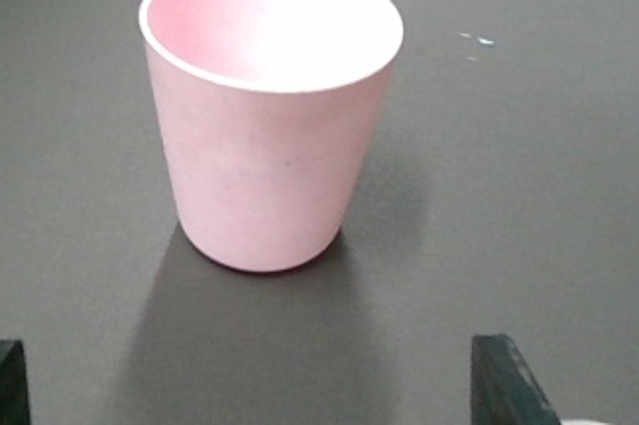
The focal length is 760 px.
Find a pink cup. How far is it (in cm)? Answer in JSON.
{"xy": [270, 52], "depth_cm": 26.5}
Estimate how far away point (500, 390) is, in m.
0.130
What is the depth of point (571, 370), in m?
0.227
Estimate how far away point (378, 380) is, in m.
0.220
